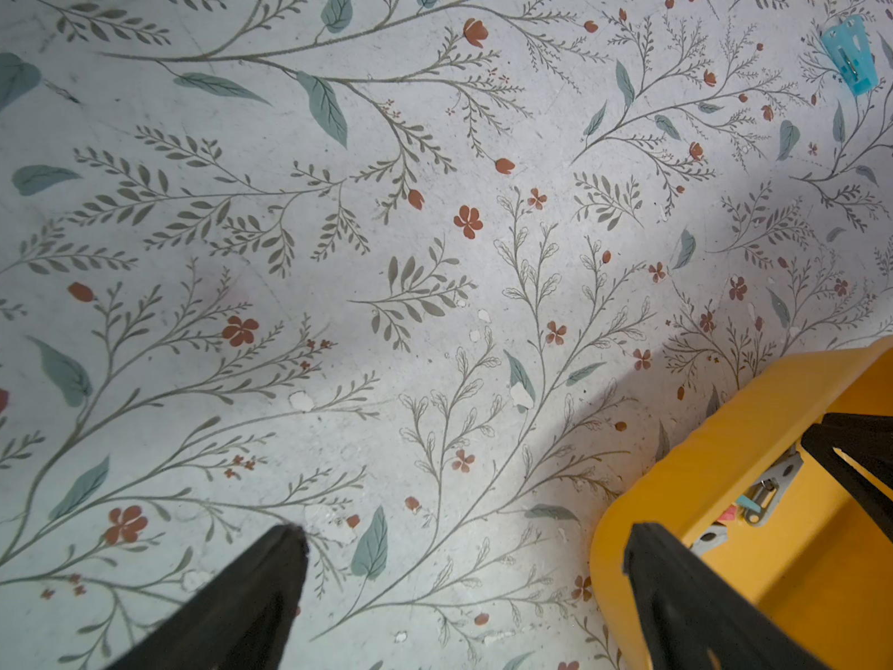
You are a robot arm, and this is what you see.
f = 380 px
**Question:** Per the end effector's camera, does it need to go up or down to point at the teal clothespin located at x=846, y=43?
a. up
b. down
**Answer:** a. up

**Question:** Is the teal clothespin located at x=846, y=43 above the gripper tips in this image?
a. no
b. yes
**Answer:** b. yes

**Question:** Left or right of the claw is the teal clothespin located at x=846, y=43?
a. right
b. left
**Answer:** a. right

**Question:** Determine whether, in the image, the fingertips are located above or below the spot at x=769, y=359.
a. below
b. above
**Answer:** a. below

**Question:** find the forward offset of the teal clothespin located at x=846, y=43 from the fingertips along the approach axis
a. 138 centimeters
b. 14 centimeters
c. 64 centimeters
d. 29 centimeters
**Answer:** d. 29 centimeters

